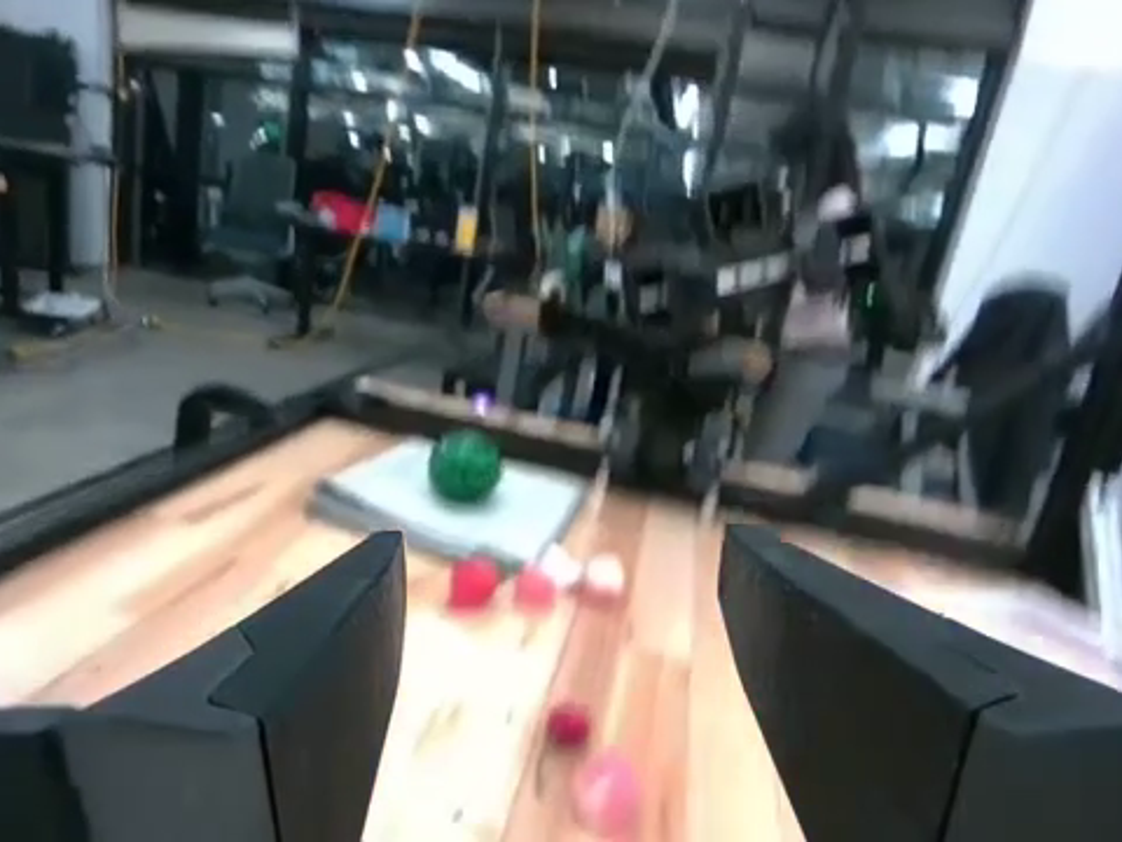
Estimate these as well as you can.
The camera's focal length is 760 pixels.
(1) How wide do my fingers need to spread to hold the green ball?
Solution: A grasp on the green ball requires a jaw opening of about 6.0 centimeters.
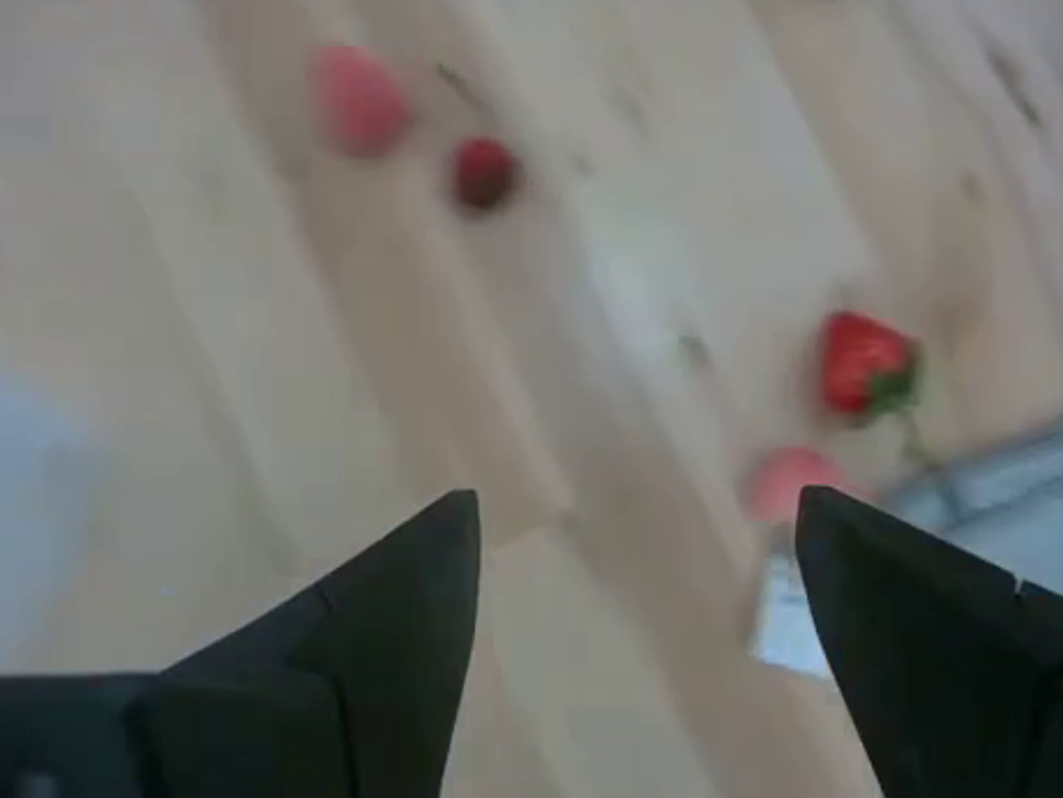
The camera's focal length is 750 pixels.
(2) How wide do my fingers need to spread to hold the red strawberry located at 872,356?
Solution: A grasp on the red strawberry located at 872,356 requires a jaw opening of about 3.0 centimeters.
